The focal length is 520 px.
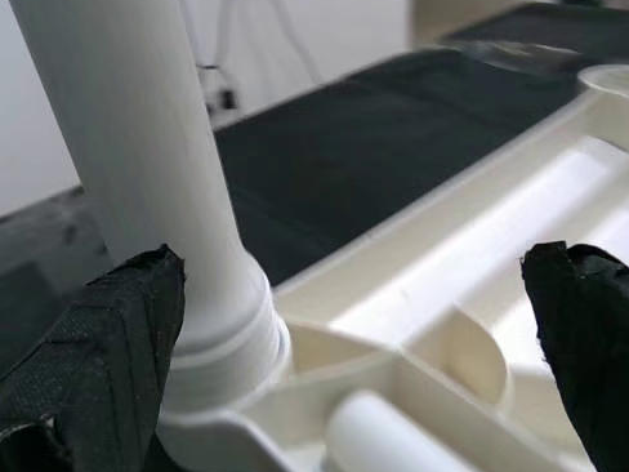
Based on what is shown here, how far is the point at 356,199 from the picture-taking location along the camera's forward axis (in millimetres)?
353

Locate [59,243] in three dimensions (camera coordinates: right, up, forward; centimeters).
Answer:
(-16.9, -0.5, 34.6)

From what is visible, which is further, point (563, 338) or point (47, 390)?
point (563, 338)

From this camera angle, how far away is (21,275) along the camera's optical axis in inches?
12.57

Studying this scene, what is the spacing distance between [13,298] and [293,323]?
179 millimetres

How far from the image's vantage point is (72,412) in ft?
0.201

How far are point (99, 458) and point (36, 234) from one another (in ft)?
1.104

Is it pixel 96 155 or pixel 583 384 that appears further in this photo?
pixel 96 155

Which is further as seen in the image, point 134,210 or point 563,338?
point 134,210

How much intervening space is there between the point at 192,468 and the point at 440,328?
113mm

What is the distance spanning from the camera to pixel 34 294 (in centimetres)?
30.2

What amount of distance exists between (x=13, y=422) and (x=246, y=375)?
13.2cm

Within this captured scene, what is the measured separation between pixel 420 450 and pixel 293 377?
6.1 centimetres

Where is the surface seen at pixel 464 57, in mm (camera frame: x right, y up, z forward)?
(173, 206, 596)

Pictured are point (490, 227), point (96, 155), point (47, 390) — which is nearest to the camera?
point (47, 390)

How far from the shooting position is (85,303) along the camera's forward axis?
0.078 m

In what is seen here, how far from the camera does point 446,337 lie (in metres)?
0.224

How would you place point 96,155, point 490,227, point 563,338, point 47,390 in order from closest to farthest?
1. point 47,390
2. point 563,338
3. point 96,155
4. point 490,227

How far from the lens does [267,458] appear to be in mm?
172

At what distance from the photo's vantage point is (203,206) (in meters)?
0.160

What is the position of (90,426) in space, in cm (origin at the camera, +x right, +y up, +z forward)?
(-2.7, -2.3, 6.5)

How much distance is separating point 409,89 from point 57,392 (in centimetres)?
50.2

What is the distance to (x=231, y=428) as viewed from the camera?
181mm
